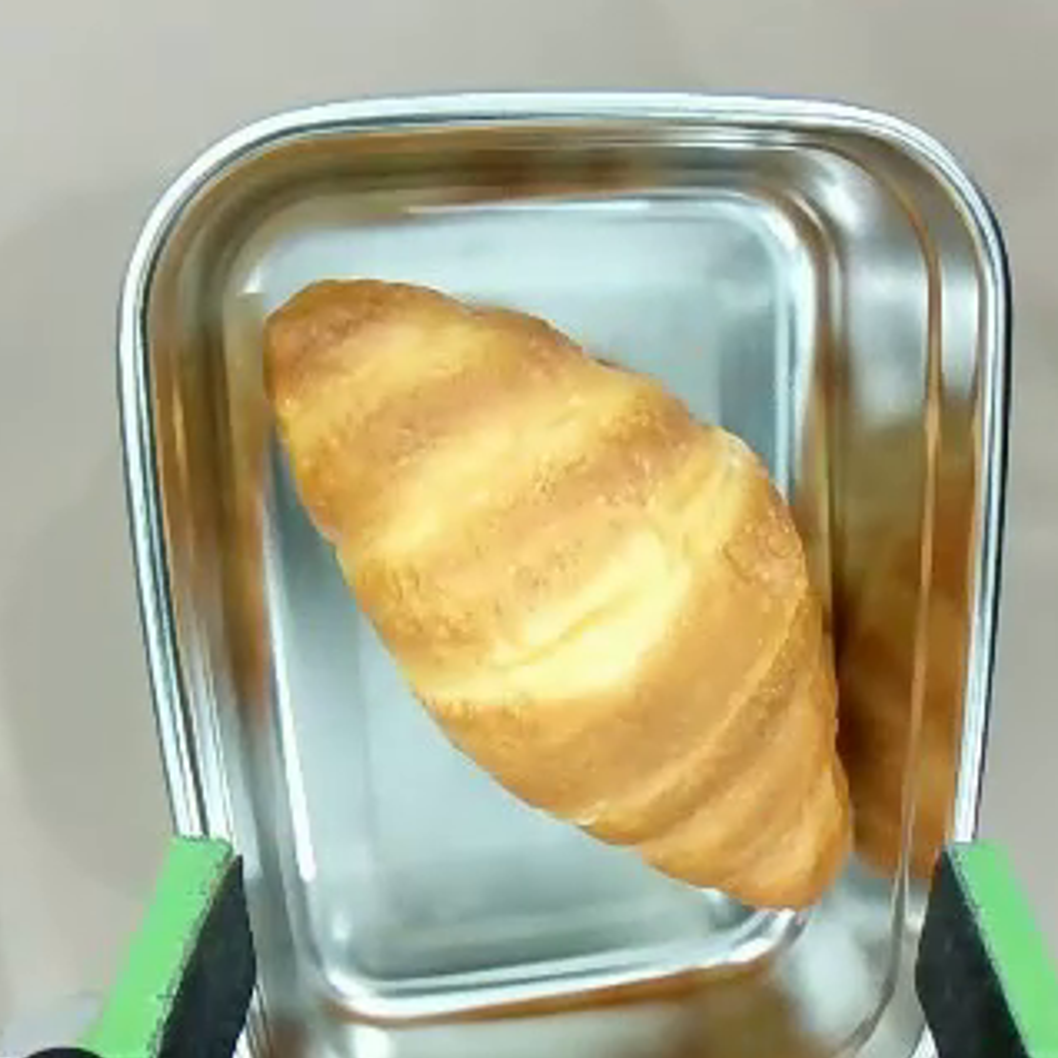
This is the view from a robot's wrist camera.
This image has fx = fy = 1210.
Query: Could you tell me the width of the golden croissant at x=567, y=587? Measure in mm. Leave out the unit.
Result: 65
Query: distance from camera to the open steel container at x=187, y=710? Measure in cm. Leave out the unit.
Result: 16.5
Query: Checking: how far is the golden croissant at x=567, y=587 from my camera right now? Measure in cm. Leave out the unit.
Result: 17.7
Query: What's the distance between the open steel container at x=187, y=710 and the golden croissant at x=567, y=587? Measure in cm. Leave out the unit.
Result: 5.8
